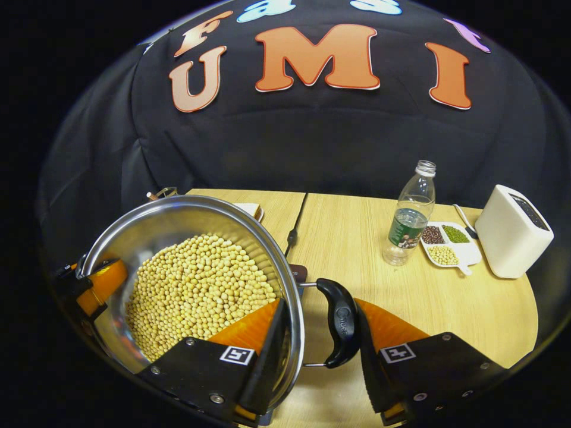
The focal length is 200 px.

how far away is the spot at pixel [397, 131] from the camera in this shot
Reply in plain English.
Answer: Estimated at 430 mm.
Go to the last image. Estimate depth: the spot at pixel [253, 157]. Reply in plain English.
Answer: Around 598 mm.
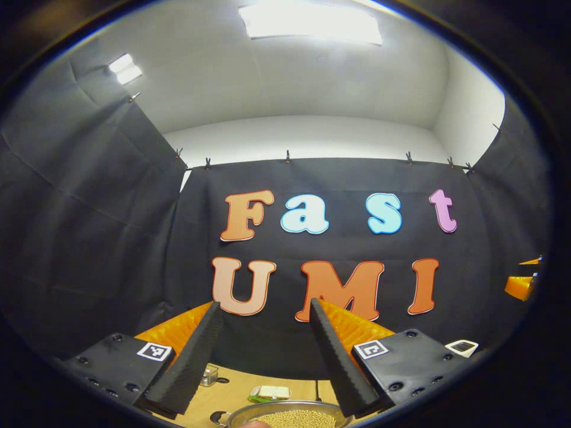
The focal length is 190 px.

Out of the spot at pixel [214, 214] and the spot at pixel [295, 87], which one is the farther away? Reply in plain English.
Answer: the spot at pixel [295, 87]
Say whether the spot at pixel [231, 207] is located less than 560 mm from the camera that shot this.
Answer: nope
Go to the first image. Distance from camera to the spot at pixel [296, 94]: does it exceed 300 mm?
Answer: yep
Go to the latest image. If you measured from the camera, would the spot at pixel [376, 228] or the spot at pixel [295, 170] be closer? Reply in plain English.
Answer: The spot at pixel [376, 228] is in front.
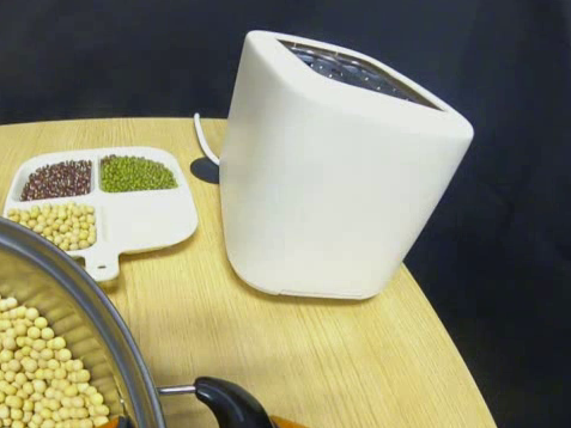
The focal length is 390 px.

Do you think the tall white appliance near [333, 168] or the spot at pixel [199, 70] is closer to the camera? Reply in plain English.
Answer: Closer: the tall white appliance near [333, 168]
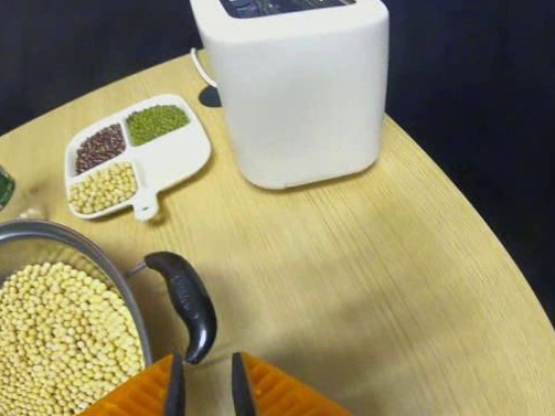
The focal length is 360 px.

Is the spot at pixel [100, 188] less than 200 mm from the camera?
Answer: nope
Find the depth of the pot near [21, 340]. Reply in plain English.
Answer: Maybe 192 mm.
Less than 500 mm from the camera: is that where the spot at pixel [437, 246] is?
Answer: yep
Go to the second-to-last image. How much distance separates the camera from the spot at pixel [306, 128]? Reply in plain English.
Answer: Around 164 mm.
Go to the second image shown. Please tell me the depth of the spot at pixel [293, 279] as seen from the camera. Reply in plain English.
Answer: It's roughly 742 mm from the lens.
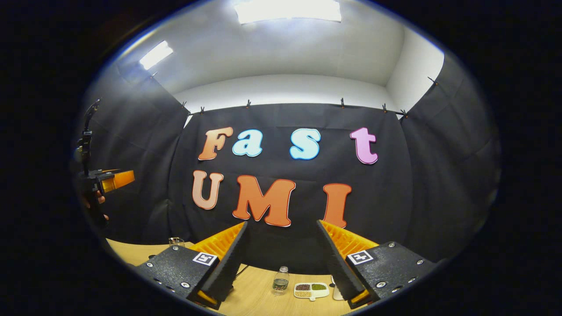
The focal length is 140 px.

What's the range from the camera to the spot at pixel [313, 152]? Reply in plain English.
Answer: Looks like 799 mm.
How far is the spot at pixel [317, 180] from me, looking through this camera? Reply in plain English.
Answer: Close to 762 mm.
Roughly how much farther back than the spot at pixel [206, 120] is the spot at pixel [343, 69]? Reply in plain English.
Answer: Just about 262 mm.
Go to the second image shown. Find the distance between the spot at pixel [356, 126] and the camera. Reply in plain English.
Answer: Its depth is about 2255 mm.
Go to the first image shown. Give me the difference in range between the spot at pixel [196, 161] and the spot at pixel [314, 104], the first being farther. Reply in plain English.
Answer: Just about 224 mm.
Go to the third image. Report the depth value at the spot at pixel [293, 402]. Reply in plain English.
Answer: 167 mm from the camera.
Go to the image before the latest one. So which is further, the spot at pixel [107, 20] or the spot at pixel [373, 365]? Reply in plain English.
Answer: The more distant is the spot at pixel [107, 20].
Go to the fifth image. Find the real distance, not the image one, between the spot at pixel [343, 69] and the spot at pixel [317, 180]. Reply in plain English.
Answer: 1840 mm or so.
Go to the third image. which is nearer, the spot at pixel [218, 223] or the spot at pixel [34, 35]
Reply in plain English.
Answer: The spot at pixel [218, 223] is nearer.
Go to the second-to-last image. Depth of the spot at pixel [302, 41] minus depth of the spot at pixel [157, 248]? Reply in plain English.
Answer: Around -79 mm, I think.
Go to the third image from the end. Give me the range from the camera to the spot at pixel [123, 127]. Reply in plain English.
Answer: About 405 mm from the camera.
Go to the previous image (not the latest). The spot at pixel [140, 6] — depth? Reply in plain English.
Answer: It's 423 mm away.
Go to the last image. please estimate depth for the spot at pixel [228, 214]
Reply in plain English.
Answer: 830 mm from the camera.
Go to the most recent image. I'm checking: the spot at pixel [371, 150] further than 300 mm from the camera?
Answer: yep
